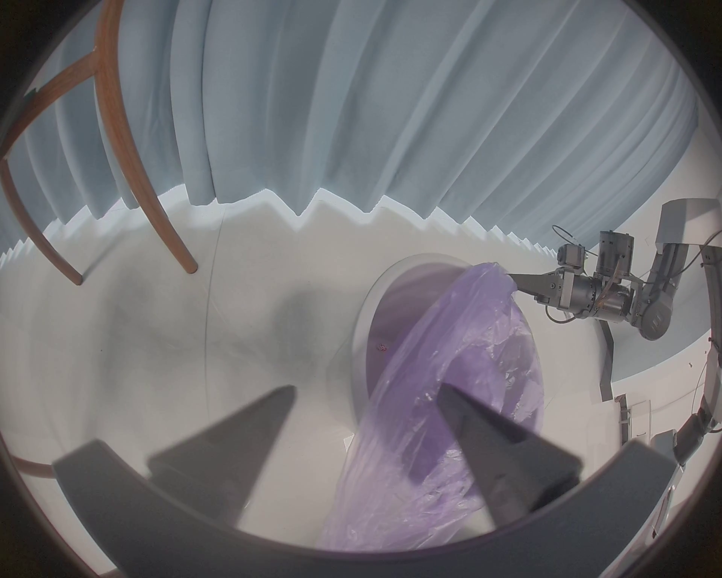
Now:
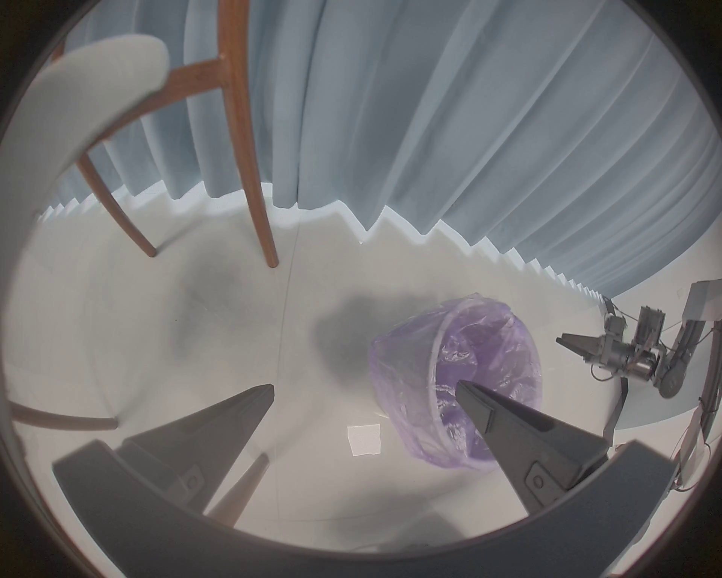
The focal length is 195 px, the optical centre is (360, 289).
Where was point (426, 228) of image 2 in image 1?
[368, 205]
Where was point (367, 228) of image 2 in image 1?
[298, 213]
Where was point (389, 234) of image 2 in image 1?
[326, 217]
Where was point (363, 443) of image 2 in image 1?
[327, 465]
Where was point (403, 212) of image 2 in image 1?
[340, 191]
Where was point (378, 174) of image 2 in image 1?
[296, 146]
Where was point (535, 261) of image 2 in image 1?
[496, 228]
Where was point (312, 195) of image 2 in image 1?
[227, 185]
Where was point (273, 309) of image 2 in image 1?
[196, 321]
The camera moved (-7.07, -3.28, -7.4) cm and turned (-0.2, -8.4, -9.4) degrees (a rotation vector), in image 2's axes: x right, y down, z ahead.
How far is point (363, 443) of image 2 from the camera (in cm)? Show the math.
Match in image 1: (327, 465)
Lens distortion: too large to triangulate
Estimated depth: about 34.0 cm
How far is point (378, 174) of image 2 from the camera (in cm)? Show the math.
Match in image 1: (296, 146)
Lens distortion: too large to triangulate
Estimated depth: about 39.9 cm
